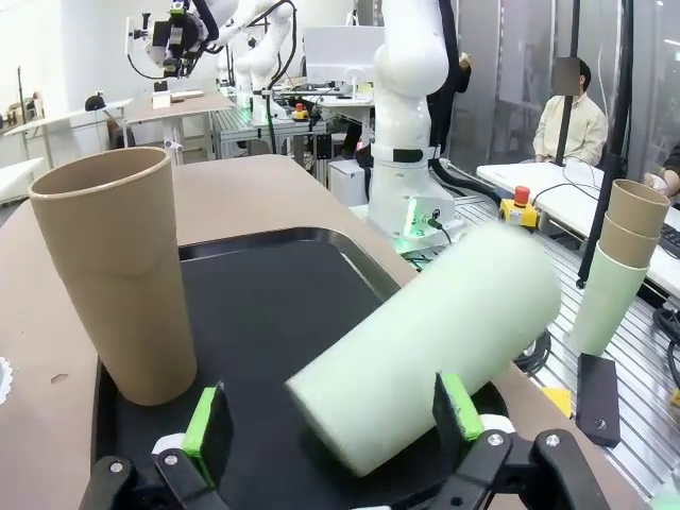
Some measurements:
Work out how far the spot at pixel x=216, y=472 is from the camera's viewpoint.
0.098 m.
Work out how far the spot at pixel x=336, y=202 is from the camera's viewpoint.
0.551 m.
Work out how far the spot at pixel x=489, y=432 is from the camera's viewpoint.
0.085 m.
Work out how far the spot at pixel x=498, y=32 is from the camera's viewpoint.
2.913 m.
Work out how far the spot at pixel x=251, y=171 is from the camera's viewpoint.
0.676 m.
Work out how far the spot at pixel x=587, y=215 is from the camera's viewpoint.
0.767 m.
